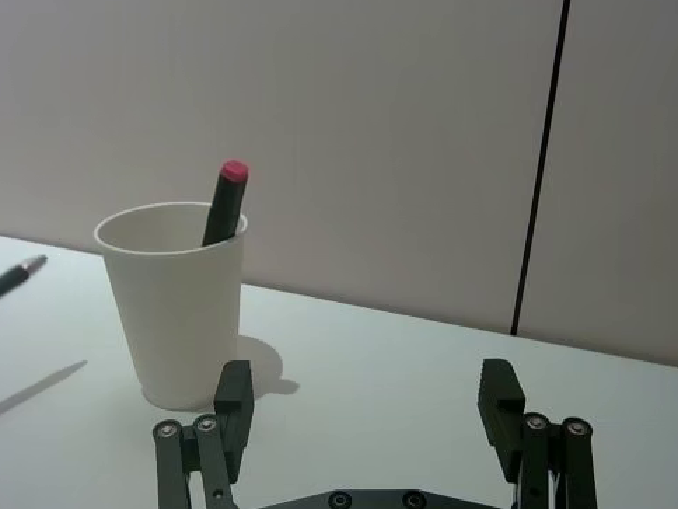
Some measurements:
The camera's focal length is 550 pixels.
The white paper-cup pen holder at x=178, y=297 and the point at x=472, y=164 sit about 22.8 cm from each other.
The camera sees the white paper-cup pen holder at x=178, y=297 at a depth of 29.7 cm.
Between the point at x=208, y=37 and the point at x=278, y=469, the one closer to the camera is the point at x=278, y=469.
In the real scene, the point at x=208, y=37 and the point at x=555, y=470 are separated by 40.3 cm, point to point.
